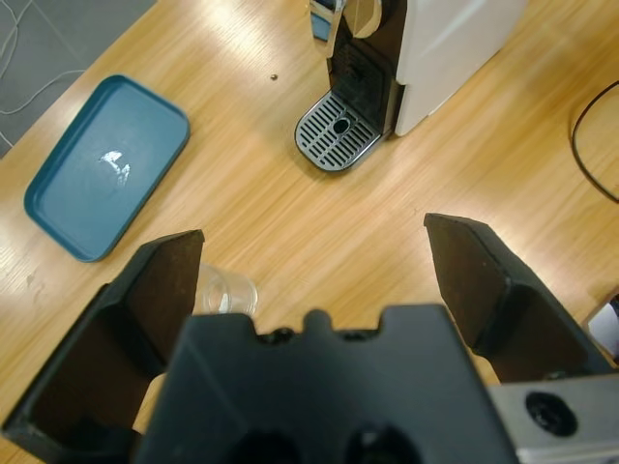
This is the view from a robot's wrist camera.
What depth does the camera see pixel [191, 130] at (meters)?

~0.379 meters

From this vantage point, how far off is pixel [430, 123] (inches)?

~13.2 inches

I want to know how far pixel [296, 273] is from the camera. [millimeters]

~334 millimeters

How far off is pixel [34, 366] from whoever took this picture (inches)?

~14.3 inches

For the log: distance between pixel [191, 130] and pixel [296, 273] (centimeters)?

~23.8 centimeters

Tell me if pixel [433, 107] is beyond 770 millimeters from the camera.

No

